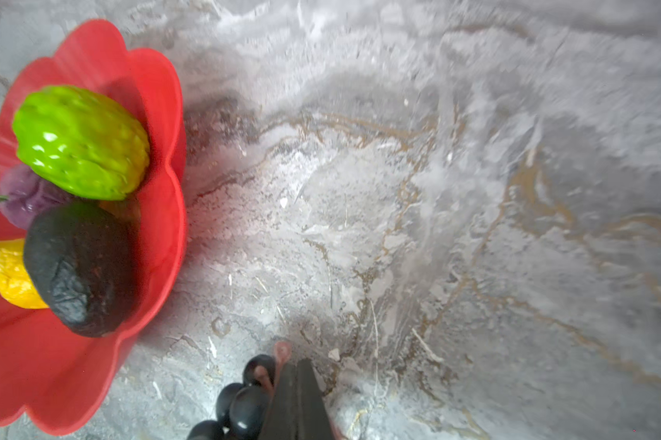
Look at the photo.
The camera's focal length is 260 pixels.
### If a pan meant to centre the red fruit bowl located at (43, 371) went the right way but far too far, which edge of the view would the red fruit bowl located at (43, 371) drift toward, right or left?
right

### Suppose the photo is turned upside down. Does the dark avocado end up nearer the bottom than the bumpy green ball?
no

